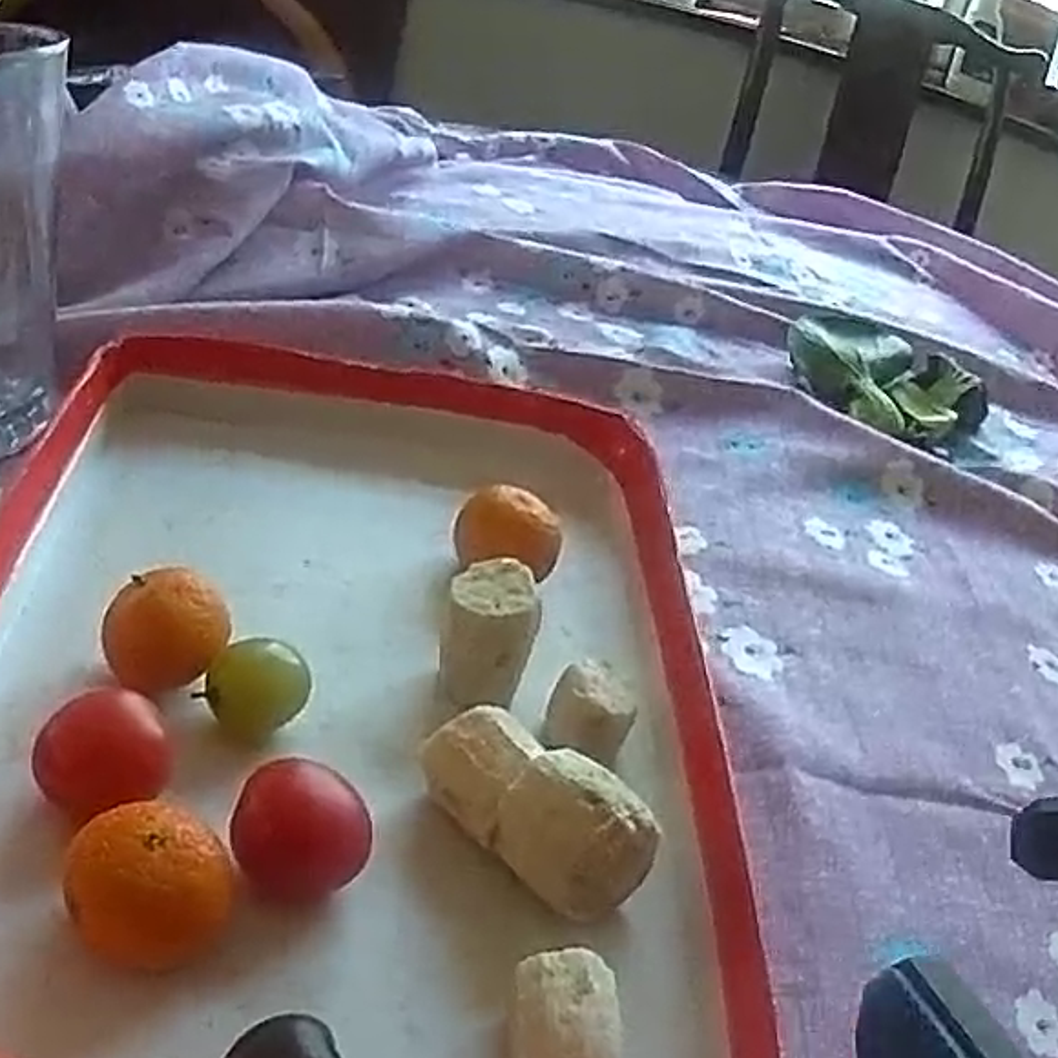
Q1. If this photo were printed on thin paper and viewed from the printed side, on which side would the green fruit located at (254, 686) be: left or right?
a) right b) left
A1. b

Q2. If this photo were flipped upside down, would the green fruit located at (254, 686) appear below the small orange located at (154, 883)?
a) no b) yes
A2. b

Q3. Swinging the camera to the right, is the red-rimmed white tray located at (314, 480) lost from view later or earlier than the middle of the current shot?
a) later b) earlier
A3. b

